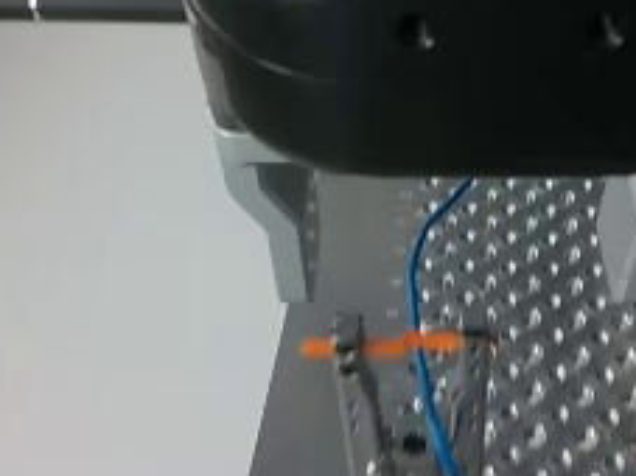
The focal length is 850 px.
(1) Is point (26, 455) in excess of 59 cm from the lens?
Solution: yes
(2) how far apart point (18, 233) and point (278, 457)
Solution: 116.6 cm
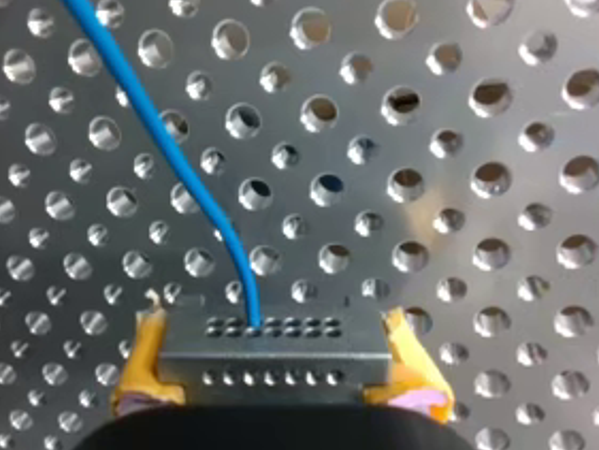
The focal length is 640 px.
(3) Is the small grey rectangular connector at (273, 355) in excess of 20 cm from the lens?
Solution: no
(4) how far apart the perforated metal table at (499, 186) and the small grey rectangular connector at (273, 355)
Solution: 8.2 cm
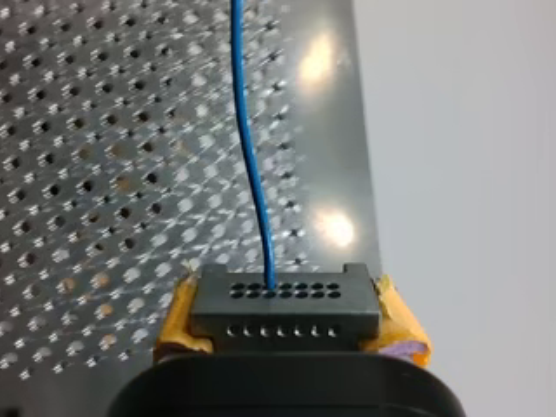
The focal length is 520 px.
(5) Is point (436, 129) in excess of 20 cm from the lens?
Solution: yes
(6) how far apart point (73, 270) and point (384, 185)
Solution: 22.0 cm
